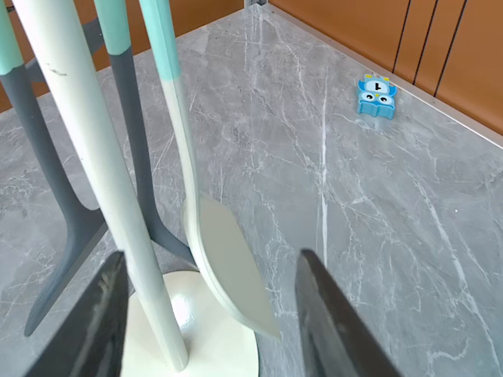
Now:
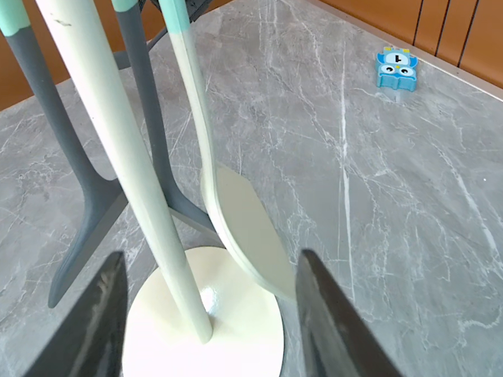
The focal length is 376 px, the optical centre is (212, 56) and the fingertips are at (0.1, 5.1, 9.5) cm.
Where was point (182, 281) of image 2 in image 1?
[160, 306]
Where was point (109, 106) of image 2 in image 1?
[98, 149]
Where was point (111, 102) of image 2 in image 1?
[101, 145]
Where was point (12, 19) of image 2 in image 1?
[6, 58]
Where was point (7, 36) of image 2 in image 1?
[0, 75]
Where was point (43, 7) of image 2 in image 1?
[41, 58]
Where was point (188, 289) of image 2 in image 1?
[165, 315]
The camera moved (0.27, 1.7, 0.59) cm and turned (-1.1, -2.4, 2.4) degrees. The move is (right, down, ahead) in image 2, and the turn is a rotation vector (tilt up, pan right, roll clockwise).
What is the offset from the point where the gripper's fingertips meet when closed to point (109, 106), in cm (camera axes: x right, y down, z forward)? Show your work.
In image 1: (98, 149)
Lens distortion: small, but non-square pixels can throw off triangulation
Depth ≈ 16.0 cm
Right of the camera = (x − centre x) × depth ÷ focal length = (109 − 212) × 16.0 ÷ 376 = -4.4 cm
Down from the camera = (y − centre y) × depth ÷ focal length = (106 − 56) × 16.0 ÷ 376 = 2.1 cm
From the fingertips = (right, down, depth) − fingertips = (-4.4, 2.1, 16.0) − (0.1, 5.1, 9.5) = (-4.5, -3.0, 6.5) cm
If I closed now, would that point be between the fingertips? no
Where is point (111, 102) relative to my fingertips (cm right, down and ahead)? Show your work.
In image 1: (101, 145)
Lens distortion: small
With the camera's turn undone = (101, 145) rotated by (1.1, 2.4, -2.4) degrees = (122, 141)
Disparity in y = 141 − 102 = 39 px
Pixels from centre = 141 − 56 = 85 px
Depth = (focal length × move down − pixels from centre × move ahead) ÷ disparity = (376 × 1.7 − 85 × 0.59) ÷ 39 = (639.2 − 50.15) ÷ 39 = 589.05 ÷ 39 = 15.1 cm
Right of the camera ≈ -4.0 cm
Down from the camera ≈ 1.7 cm
From the fingertips = (right, down, depth) − fingertips = (-4.0, 1.7, 15.1) − (0.1, 5.1, 9.5) = (-4.1, -3.4, 5.6) cm
If I closed now, would that point be between the fingertips? no
